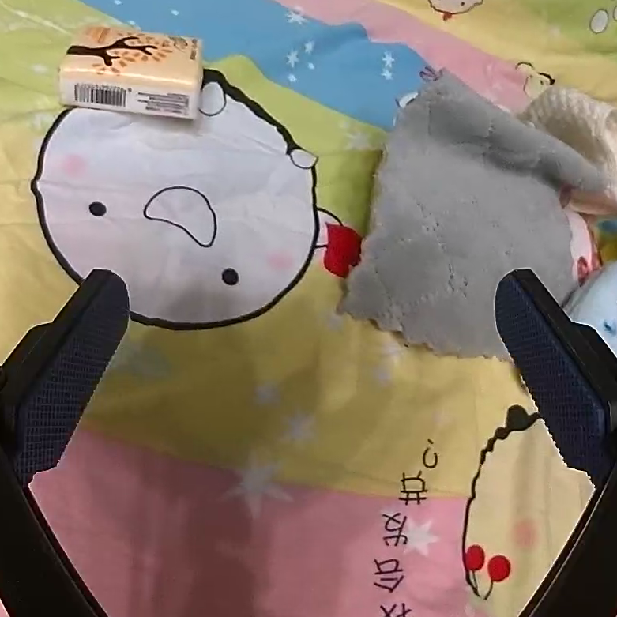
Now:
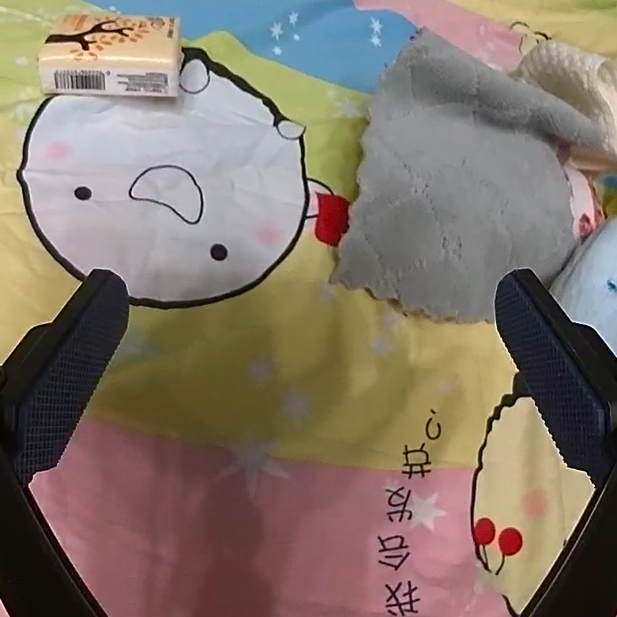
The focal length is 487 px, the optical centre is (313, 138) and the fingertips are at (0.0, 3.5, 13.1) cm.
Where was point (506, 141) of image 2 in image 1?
[514, 183]
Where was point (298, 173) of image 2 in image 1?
[309, 202]
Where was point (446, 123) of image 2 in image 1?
[459, 163]
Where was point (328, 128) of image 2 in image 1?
[339, 159]
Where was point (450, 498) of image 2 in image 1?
[443, 525]
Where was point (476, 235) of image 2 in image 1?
[482, 273]
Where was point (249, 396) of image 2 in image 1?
[255, 419]
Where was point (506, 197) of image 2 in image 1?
[512, 238]
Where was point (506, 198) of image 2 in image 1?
[512, 239]
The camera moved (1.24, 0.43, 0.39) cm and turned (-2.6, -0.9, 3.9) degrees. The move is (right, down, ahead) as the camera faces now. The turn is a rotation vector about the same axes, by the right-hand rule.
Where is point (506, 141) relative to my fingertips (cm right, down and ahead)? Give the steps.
Match in image 1: (514, 183)
Lens distortion: too large to triangulate
Depth: about 25.0 cm
Right of the camera: about 10.4 cm
Down from the camera: about 0.2 cm
From the fingertips = (right, down, depth) - fingertips = (10.4, 0.2, 25.0) - (0.0, 3.5, 13.1) = (10.4, -3.3, 11.9) cm
Between the fingers? no
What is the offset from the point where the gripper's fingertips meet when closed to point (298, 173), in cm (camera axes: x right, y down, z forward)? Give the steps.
Match in image 1: (309, 202)
Lens distortion: small
With the camera's turn undone = (309, 202) rotated by (2.6, 0.9, -3.9) degrees = (320, 180)
Parallax in x = 320 - 298 = 22 px
Pixels from centre = 320 - 313 = 7 px
Depth = (focal length * move right - pixels from centre * move ahead) / parallax = (487 * 1.24 - 7 * 0.39) / 22 = (603.88 - 2.73) / 22 = 601.15 / 22 = 27.3 cm
Right of the camera = (x - centre x) * depth / focal length = (298 - 313) * 27.3 / 487 = -0.8 cm
Down from the camera = (y - centre y) * depth / focal length = (173 - 138) * 27.3 / 487 = 2.0 cm
From the fingertips = (right, down, depth) - fingertips = (-0.8, 2.0, 27.3) - (0.0, 3.5, 13.1) = (-0.8, -1.5, 14.2) cm
Between the fingers? no
